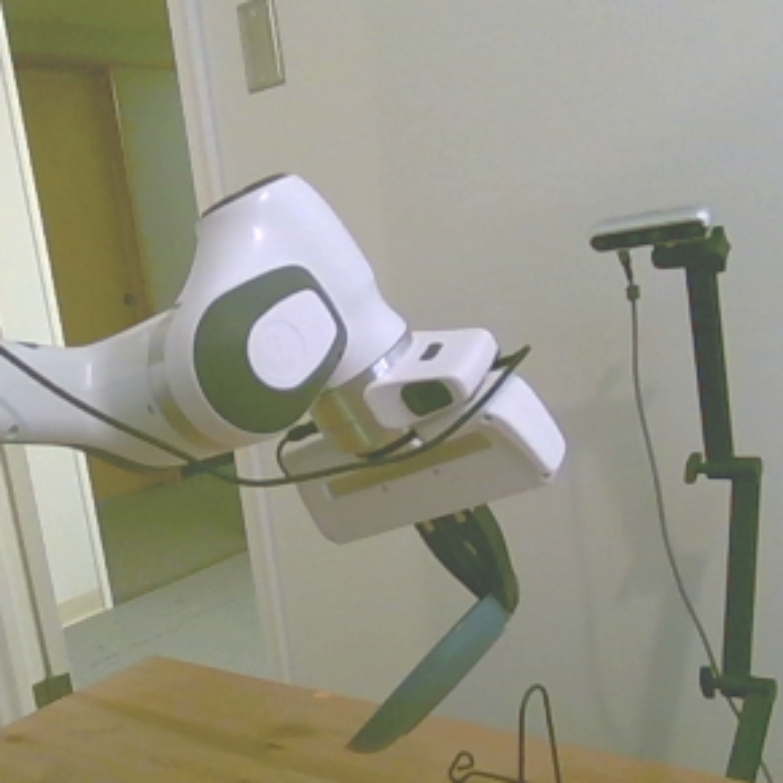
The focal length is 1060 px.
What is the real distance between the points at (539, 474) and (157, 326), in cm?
25.8
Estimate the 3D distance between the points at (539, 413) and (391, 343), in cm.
10.5
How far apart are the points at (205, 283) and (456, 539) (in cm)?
26.3
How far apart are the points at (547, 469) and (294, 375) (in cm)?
18.1
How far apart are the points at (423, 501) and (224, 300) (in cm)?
21.8
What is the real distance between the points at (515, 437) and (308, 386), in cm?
14.2
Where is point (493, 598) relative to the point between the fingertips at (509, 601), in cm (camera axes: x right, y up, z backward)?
-1.4, 0.3, 1.0
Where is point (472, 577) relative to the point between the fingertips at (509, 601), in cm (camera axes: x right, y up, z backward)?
-3.0, 1.9, 1.4
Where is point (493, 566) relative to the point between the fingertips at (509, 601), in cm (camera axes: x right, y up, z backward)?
-1.7, 2.7, 3.0
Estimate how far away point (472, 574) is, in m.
0.770
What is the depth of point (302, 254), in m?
0.640
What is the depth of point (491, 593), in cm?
77.4
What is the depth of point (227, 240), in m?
0.629
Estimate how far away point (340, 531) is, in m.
0.791
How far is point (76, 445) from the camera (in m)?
0.682
